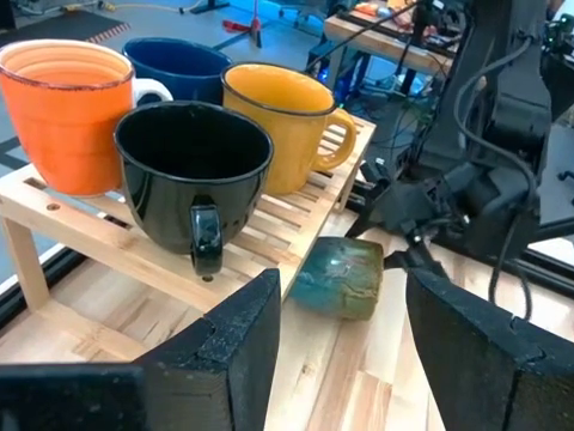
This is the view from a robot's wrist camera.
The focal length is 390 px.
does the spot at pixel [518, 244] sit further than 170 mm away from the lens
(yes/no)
Yes.
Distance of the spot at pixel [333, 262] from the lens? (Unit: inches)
Roughly 18.5 in from the viewpoint.
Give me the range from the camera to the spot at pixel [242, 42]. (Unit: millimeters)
It's about 4064 mm away.
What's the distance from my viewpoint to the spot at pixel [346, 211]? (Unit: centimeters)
Depth: 71.0 cm.
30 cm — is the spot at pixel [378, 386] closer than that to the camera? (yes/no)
No.
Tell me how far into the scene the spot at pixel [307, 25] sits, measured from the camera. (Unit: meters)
About 4.756 m.
